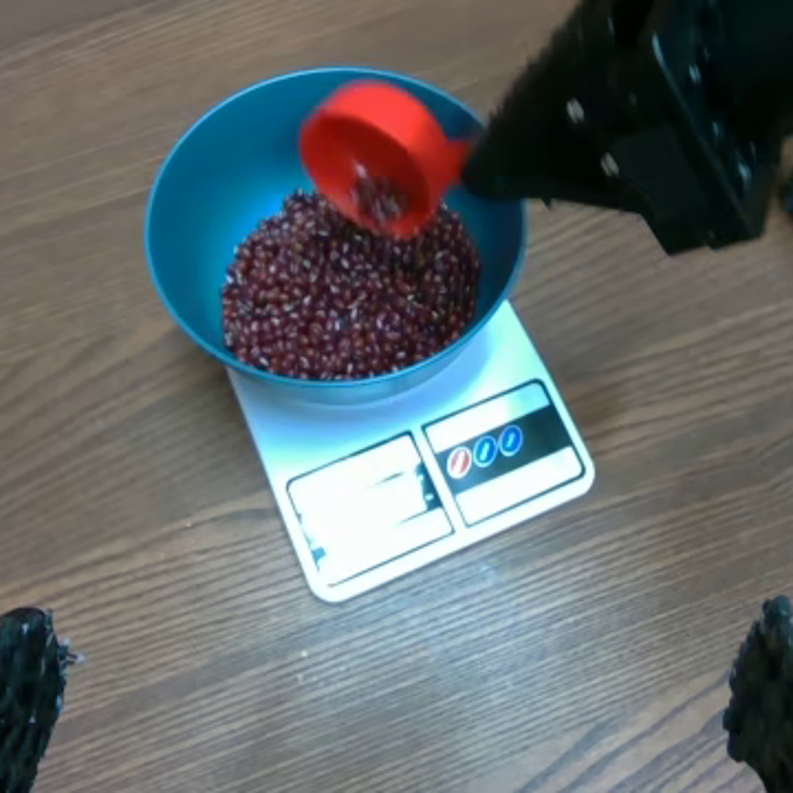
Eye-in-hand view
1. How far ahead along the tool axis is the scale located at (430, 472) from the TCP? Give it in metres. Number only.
0.233
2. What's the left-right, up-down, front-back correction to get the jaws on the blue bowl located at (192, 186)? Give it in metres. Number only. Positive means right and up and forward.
(-0.104, 0.014, 0.277)
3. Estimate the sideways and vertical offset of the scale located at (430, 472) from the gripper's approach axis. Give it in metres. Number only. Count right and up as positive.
(0.010, -0.117)
